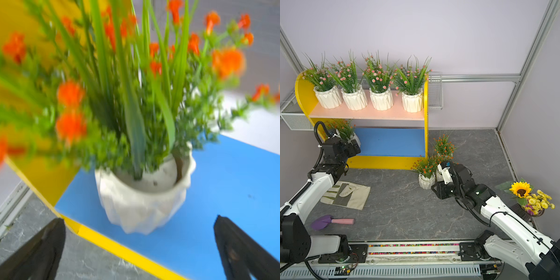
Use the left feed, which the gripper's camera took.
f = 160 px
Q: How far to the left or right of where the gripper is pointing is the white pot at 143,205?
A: Roughly 0.5 centimeters right.
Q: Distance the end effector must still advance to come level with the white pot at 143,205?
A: Approximately 2.1 centimeters.
